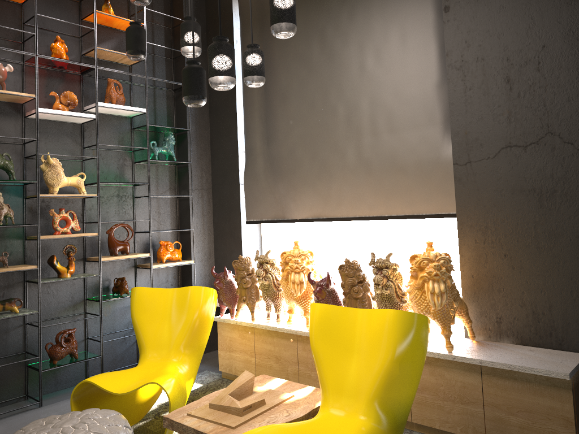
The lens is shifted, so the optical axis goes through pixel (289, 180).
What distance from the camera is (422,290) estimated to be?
116 inches

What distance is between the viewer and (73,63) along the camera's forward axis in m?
4.21

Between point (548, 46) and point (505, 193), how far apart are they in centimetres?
91

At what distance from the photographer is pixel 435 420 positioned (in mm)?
2971

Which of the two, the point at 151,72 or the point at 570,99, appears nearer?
the point at 570,99

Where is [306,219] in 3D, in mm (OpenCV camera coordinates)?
(149, 346, 4457)

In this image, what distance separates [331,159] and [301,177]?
34 centimetres

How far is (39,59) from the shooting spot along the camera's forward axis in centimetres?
413

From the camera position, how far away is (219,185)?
5257 millimetres

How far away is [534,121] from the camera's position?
9.85 ft

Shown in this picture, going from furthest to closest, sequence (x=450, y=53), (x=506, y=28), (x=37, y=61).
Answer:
(x=37, y=61), (x=450, y=53), (x=506, y=28)

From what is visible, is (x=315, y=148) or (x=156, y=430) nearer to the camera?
(x=156, y=430)

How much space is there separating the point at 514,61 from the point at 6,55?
3835 mm

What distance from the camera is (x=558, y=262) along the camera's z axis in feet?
9.52

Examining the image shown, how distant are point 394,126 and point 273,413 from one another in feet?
7.36

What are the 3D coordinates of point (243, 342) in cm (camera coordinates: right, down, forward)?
(-38, 132, 408)

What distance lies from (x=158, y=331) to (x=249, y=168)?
1903 mm

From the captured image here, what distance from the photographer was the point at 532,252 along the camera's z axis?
2995 millimetres

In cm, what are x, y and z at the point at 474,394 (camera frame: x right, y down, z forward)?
(104, 120, 282)

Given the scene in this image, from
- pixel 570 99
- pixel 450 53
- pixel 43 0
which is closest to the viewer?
pixel 570 99

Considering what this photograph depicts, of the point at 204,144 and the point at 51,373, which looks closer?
the point at 51,373

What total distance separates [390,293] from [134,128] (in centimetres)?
299

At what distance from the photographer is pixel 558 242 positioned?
9.53 ft
